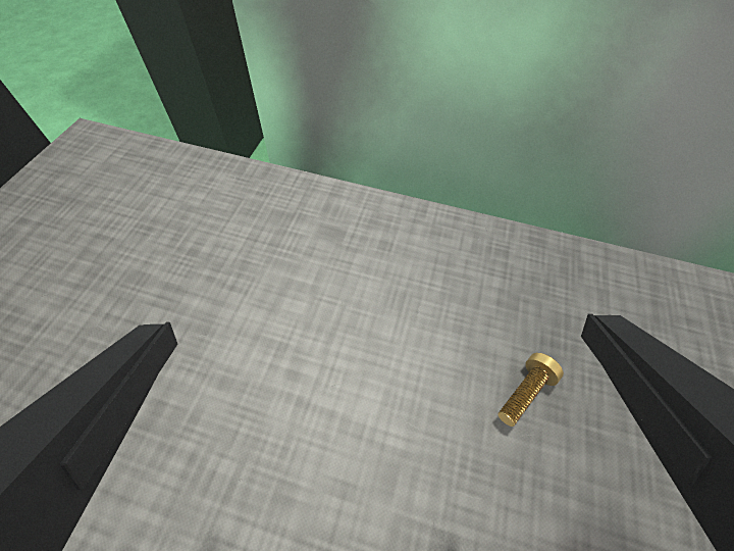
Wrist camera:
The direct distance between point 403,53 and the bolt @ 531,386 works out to 45.6 cm.
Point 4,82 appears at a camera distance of 168.2 cm.
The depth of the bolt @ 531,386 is 20.6 cm.
